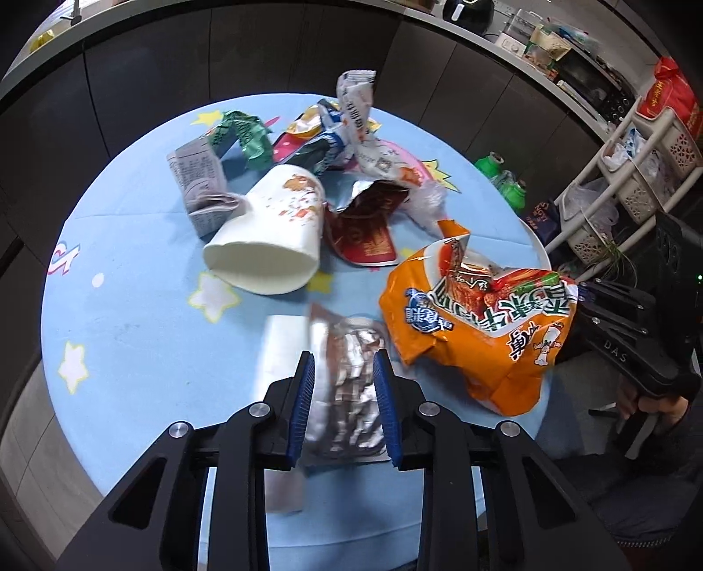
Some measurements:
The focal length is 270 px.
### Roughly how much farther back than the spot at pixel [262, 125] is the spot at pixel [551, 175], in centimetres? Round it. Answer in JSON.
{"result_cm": 74}

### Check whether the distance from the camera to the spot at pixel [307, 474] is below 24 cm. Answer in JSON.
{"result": true}

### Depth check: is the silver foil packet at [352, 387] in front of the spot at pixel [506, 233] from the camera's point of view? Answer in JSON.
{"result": true}

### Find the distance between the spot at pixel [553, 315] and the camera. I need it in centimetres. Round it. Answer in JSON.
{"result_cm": 13}

